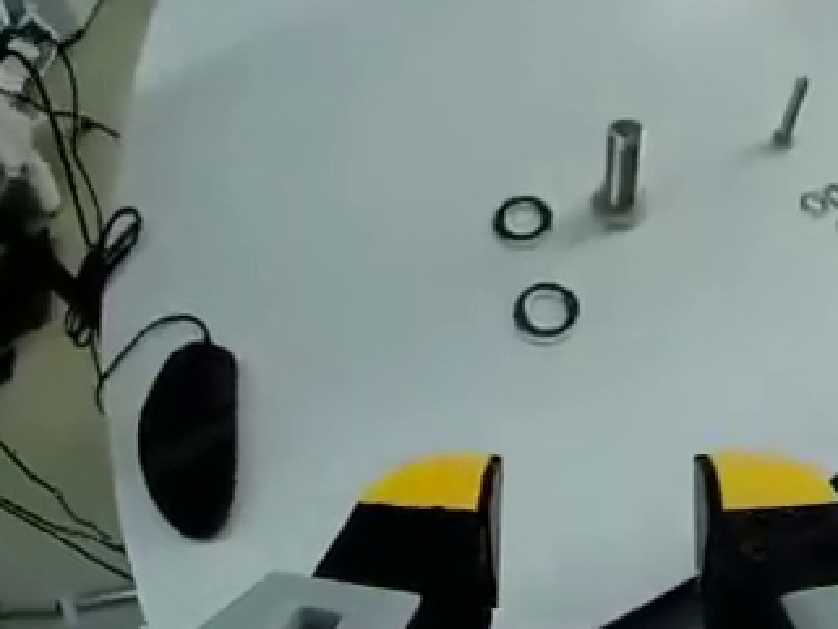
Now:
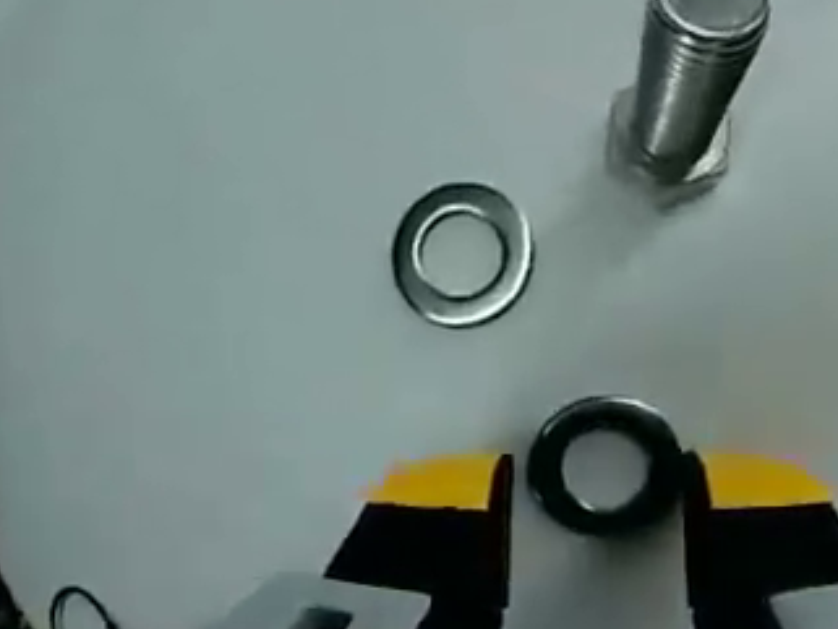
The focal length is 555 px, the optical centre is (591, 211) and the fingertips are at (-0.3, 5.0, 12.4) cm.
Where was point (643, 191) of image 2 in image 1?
[601, 219]
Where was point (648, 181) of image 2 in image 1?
[604, 216]
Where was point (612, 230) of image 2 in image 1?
[584, 231]
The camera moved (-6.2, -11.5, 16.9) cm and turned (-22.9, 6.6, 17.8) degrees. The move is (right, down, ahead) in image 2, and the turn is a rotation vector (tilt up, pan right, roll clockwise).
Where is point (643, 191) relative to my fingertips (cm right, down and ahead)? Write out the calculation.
In image 1: (601, 219)
Lens distortion: small
Without the rotation = (601, 219) rotated by (22.9, -6.6, -17.8) degrees = (501, -4)
Parallax in y = -4 − 191 = -195 px
Pixels from centre = -4 − 211 = -215 px
Depth = (focal length × move down − pixels from centre × move ahead) / parallax = (555 × (-11.5) − (-215) × 16.9) / (-195) = (-6382.5 − (-3633.5)) / (-195) = -2749 / (-195) = 14.1 cm
Right of the camera = (x − centre x) × depth / focal length = (643 − 591) × 14.1 / 555 = 1.3 cm
Down from the camera = (y − centre y) × depth / focal length = (191 − 211) × 14.1 / 555 = -0.5 cm
From the fingertips = (right, down, depth) − fingertips = (1.3, -0.5, 14.1) − (-0.3, 5.0, 12.4) = (1.6, -5.5, 1.7) cm
Between the fingers? no
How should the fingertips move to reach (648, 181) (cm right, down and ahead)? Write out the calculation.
In image 1: (604, 216)
Lens distortion: small
Without the rotation = (604, 216) rotated by (22.9, -6.6, -17.8) degrees = (503, -9)
Parallax in y = -9 − 181 = -190 px
Pixels from centre = -9 − 211 = -220 px
Depth = (focal length × move down − pixels from centre × move ahead) / parallax = (555 × (-11.5) − (-220) × 16.9) / (-190) = (-6382.5 − (-3718)) / (-190) = -2664.5 / (-190) = 14.0 cm
Right of the camera = (x − centre x) × depth / focal length = (648 − 591) × 14.0 / 555 = 1.4 cm
Down from the camera = (y − centre y) × depth / focal length = (181 − 211) × 14.0 / 555 = -0.8 cm
From the fingertips = (right, down, depth) − fingertips = (1.4, -0.8, 14.0) − (-0.3, 5.0, 12.4) = (1.7, -5.8, 1.6) cm
Between the fingers? no
